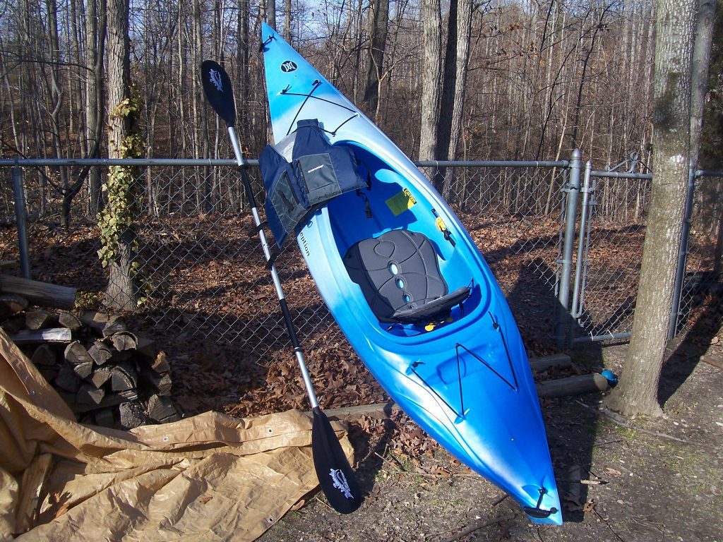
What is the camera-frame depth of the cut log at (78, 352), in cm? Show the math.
Opposite edges: (64, 358), (92, 358)
Real size across the view ≈ 16.6 cm
Apparent size = 92 - 64 = 28 px
Focal length ≈ 530 px
Distance = focal length × real size / apparent size = 530 × 16.6 / 28 = 314.2 cm
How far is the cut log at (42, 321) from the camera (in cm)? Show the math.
Opposite edges: (24, 321), (56, 316)
Real size across the view ≈ 19.6 cm
Apparent size = √((56 - 24)² + (321 - 316)²) = 32 px
Distance = focal length × real size / apparent size = 530 × 19.6 / 32 = 324.6 cm
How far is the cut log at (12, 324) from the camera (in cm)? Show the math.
Opposite edges: (0, 326), (24, 315)
Real size across the view ≈ 16.5 cm
Apparent size = √((24 - 0)² + (326 - 315)²) = 26 px
Distance = focal length × real size / apparent size = 530 × 16.5 / 26 = 336.3 cm
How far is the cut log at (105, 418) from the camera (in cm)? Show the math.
Opposite edges: (94, 418), (115, 418)
Real size across the view ≈ 12.8 cm
Apparent size = 115 - 94 = 21 px
Distance = focal length × real size / apparent size = 530 × 12.8 / 21 = 323.0 cm
